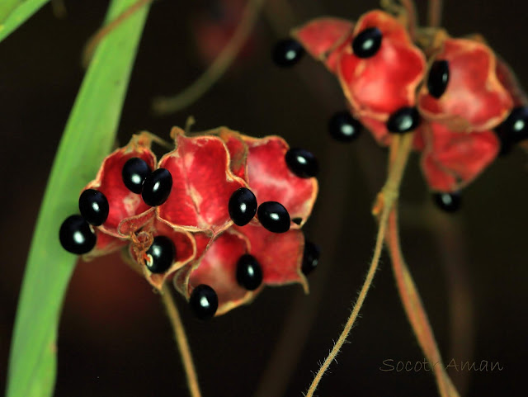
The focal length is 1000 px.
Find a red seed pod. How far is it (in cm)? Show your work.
Location: (228, 260)
Opposite edges: (175, 285), (302, 247)
Size in pixels = √((302 - 175)² + (285 - 247)²) = 133 px
Real size ≈ 2.0 cm
Depth = focal length · real size / size in pixels = 1000 · 2.0 / 133 = 15.0 cm
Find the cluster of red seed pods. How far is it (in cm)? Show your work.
Location: (203, 214)
Opposite edges: (67, 219), (307, 219)
Size in pixels = 307 - 67 = 240 px
Real size ≈ 3.4 cm
Depth = focal length · real size / size in pixels = 1000 · 3.4 / 240 = 14.2 cm
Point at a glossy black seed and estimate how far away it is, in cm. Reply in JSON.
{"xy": [77, 235], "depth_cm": 14.0}
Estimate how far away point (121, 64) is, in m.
0.152
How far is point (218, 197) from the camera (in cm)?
14.2
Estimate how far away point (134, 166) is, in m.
0.138
